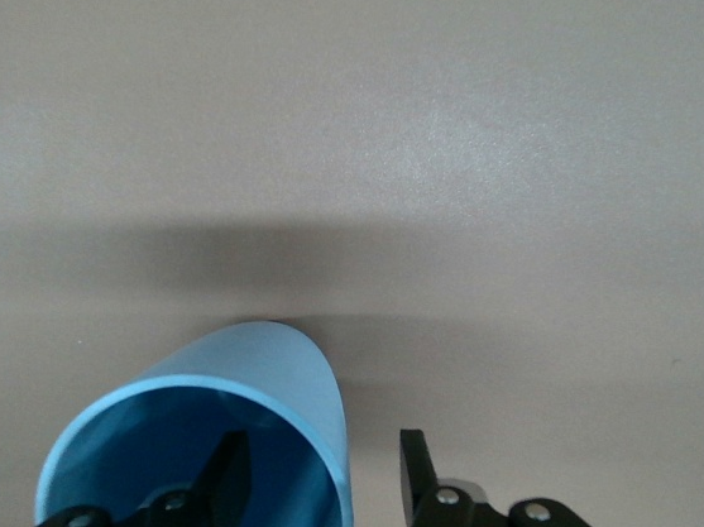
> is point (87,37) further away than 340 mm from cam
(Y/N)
N
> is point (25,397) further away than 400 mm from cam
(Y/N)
N
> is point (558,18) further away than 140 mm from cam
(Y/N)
Y
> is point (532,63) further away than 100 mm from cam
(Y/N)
Y
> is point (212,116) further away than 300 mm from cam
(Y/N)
N
